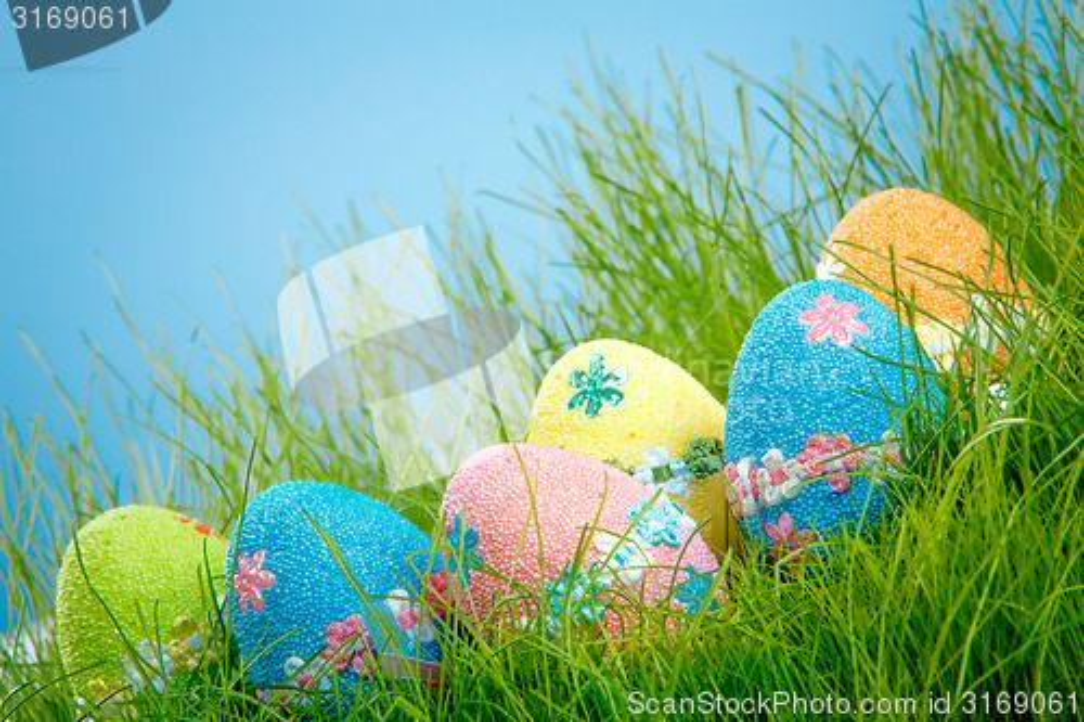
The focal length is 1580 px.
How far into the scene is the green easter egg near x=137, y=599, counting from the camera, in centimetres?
32.6 centimetres.
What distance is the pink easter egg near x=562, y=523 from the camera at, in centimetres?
Roughly 29.9 centimetres.
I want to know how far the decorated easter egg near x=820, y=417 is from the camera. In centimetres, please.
Roughly 30.5 centimetres.
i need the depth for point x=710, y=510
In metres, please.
I'd estimate 0.329 metres.
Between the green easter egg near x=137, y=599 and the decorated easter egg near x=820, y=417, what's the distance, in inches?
About 5.7 inches, straight-line.
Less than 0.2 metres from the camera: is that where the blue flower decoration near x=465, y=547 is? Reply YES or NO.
NO
